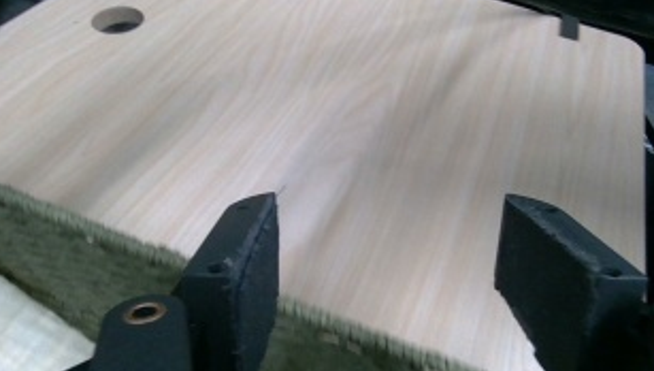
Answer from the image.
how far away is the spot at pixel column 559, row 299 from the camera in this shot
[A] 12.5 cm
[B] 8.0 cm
B
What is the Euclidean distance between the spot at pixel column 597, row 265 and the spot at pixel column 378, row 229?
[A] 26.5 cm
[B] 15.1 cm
A
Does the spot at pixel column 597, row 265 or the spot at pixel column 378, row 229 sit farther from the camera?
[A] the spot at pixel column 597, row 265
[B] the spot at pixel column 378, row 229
B
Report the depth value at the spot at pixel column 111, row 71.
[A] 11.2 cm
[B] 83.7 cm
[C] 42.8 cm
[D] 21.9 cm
C
